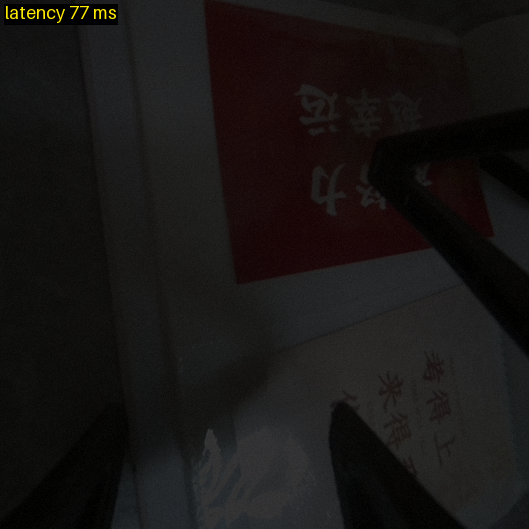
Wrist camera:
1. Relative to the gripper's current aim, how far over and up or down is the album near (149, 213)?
2.6 centimeters left, 5.0 centimeters up
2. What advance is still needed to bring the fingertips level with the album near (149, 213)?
3.6 centimeters
